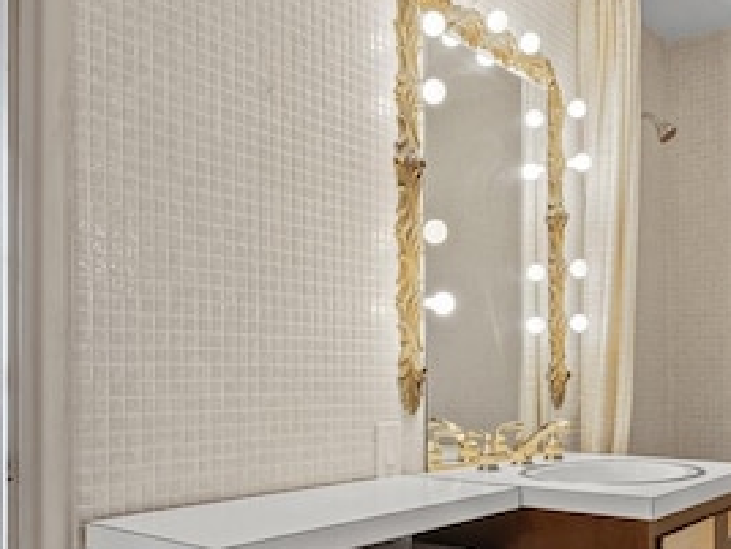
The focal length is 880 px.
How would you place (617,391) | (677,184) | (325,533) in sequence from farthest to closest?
(677,184) → (617,391) → (325,533)

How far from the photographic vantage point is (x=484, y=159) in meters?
2.34

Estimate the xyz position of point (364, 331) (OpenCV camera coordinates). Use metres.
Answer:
(0.00, 0.13, 1.93)

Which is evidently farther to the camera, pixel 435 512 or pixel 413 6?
pixel 413 6

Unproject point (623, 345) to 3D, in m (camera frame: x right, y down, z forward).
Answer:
(0.78, 0.21, 2.56)

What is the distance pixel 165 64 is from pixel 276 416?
2.17 feet

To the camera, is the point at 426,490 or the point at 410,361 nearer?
the point at 426,490

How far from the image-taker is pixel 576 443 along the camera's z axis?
2.59 m

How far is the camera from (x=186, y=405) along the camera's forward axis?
1.56m

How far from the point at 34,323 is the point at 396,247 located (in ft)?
2.81

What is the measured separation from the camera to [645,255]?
10.2 feet

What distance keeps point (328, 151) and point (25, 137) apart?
63 centimetres

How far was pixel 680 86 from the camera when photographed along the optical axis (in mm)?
3284

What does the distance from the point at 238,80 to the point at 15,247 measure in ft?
1.74

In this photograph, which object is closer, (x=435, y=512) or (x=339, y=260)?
(x=435, y=512)

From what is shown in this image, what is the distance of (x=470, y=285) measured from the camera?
2245 mm

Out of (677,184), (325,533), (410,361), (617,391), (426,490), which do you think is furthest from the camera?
(677,184)

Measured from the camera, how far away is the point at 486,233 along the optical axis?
2325 millimetres

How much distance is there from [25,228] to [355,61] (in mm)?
846

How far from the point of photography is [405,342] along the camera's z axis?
6.61 feet

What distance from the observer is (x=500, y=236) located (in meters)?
2.37

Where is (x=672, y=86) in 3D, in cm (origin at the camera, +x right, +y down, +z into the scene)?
(116, -70, 331)

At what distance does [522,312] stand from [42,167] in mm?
1370
